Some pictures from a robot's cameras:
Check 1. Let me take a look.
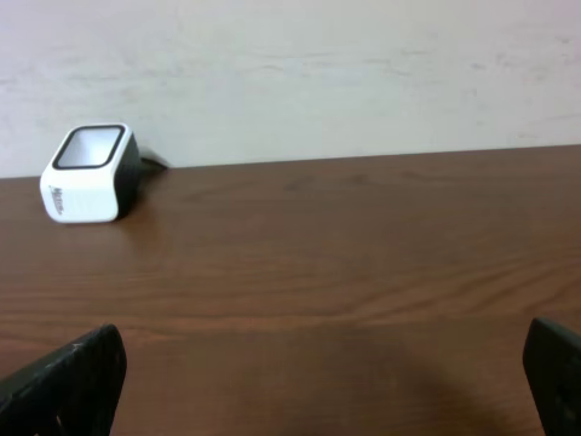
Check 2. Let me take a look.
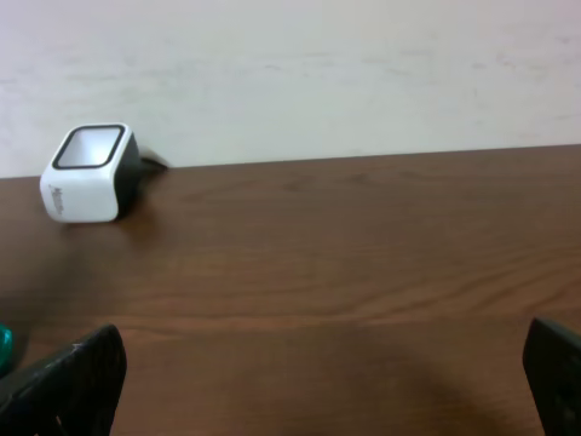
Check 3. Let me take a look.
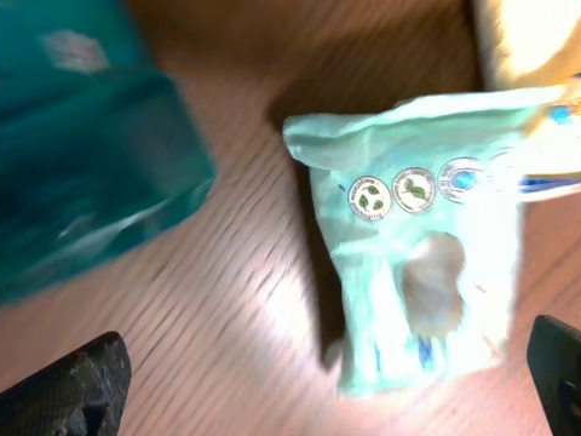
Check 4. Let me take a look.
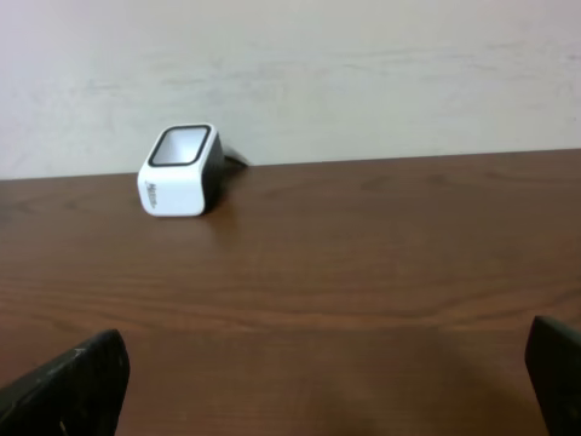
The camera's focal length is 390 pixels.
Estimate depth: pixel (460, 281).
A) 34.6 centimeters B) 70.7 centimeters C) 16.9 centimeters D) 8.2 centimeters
A) 34.6 centimeters
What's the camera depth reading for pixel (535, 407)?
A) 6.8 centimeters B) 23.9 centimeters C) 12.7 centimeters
B) 23.9 centimeters
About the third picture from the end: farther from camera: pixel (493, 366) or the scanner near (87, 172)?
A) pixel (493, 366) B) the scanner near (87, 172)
B) the scanner near (87, 172)
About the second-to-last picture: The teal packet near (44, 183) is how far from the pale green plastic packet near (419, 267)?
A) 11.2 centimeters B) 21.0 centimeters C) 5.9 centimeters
A) 11.2 centimeters
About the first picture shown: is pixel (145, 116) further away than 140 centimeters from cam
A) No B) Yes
A) No
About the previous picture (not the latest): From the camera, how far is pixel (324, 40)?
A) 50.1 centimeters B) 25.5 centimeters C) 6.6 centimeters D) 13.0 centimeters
D) 13.0 centimeters
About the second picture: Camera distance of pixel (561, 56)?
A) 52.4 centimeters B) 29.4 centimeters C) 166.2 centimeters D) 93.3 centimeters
A) 52.4 centimeters
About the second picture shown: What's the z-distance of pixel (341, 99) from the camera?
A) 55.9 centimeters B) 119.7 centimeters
A) 55.9 centimeters
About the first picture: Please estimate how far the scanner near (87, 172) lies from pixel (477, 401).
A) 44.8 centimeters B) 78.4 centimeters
A) 44.8 centimeters
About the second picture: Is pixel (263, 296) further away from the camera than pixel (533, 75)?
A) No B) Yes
A) No
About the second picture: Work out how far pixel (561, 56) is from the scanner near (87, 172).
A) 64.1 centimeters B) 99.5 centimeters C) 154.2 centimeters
A) 64.1 centimeters
